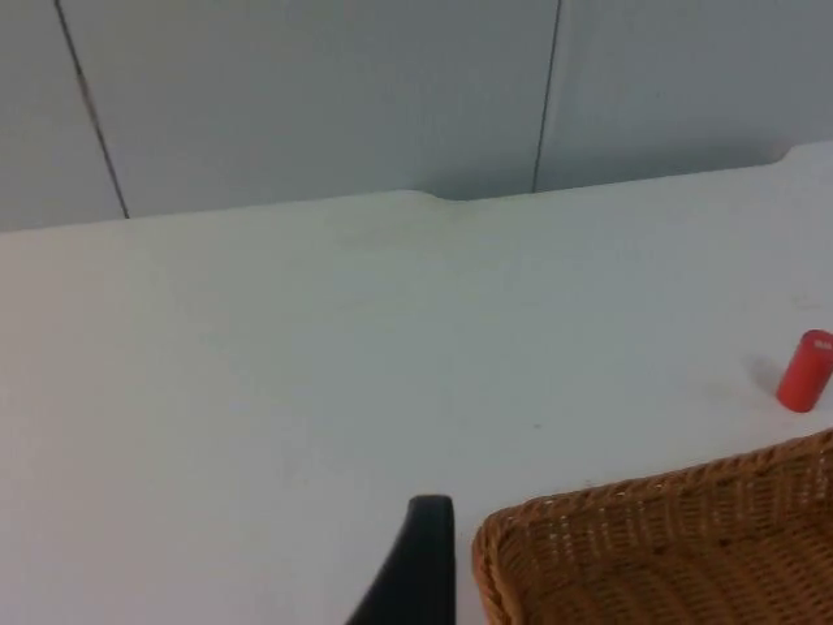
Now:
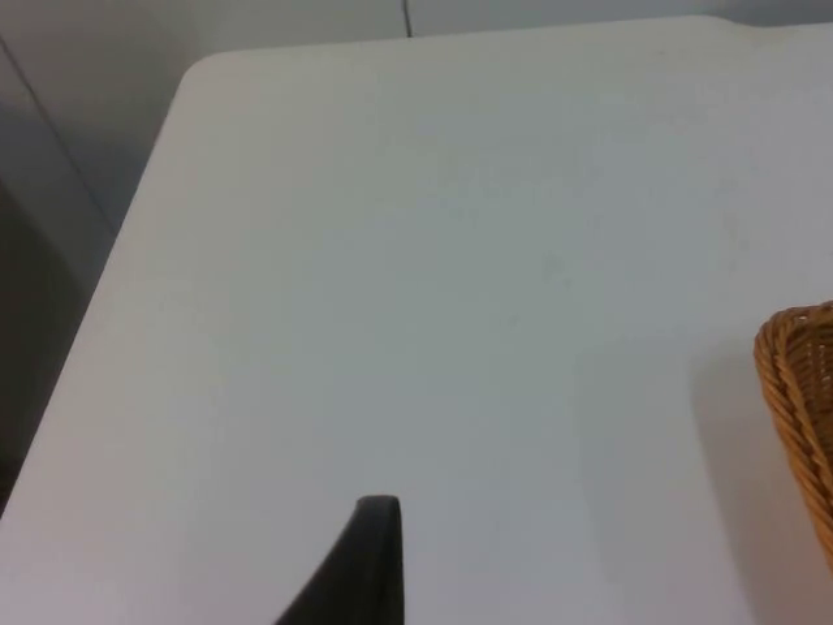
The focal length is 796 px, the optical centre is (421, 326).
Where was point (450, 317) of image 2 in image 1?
[188, 541]
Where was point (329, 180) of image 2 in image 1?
[45, 392]
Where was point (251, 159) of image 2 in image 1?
out of view
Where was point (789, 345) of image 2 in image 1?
[501, 547]
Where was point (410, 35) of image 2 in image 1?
[127, 216]
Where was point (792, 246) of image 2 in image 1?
[502, 421]
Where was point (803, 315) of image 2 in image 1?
[511, 516]
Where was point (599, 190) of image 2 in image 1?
[329, 378]
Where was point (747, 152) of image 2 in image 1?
[457, 328]
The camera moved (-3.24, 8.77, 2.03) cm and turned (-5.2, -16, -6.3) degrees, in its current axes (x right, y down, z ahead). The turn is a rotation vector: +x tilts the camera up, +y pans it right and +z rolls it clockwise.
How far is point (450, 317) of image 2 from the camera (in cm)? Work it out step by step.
Match in image 1: (188, 541)
Lens distortion: small
Corrected for the turn = (188, 541) rotated by (5.2, 16, 6.3) degrees = (402, 444)
Parallax in y = 444 - 317 = 127 px
Pixels from centre = 444 - 326 = 118 px
Depth = (focal length * move down - pixels from centre * move ahead) / parallax = (796 * 8.77 - 118 * 2.03) / 127 = (6980.92 - 239.54) / 127 = 6741.38 / 127 = 53.1 cm
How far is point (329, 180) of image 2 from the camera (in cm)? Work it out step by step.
Match in image 1: (45, 392)
Lens distortion: small
Corrected for the turn = (45, 392) rotated by (5.2, 16, 6.3) degrees = (290, 290)
Parallax in y = 290 - 180 = 110 px
Pixels from centre = 290 - 326 = -36 px
Depth = (focal length * move down - pixels from centre * move ahead) / parallax = (796 * 8.77 - (-36) * 2.03) / 110 = (6980.92 - (-73.08)) / 110 = 7054 / 110 = 64.1 cm
